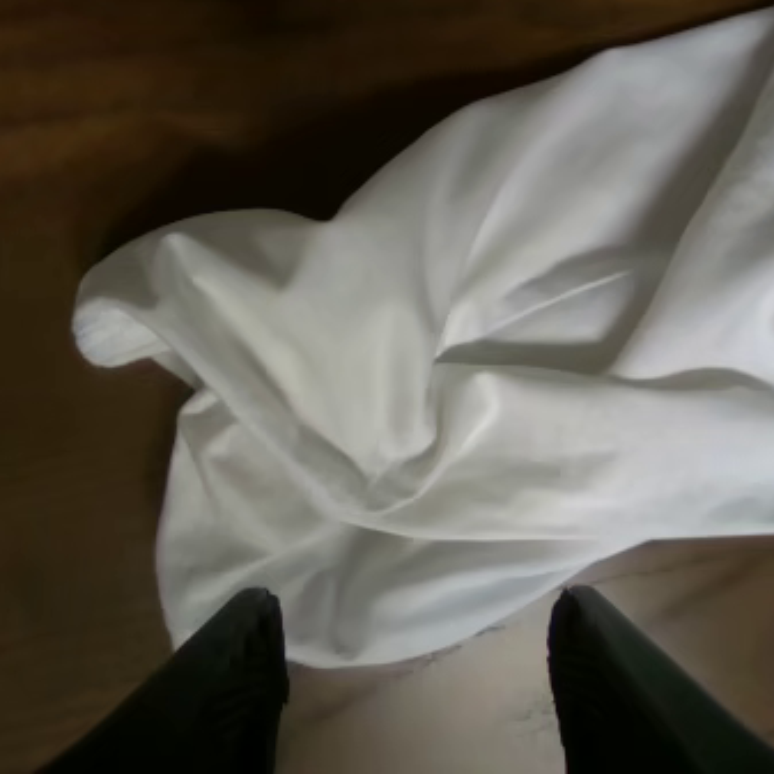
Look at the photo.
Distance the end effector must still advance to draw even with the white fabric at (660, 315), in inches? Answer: 4.3 inches.
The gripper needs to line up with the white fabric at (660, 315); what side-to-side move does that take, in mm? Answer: Best guess: 63 millimeters to the right.
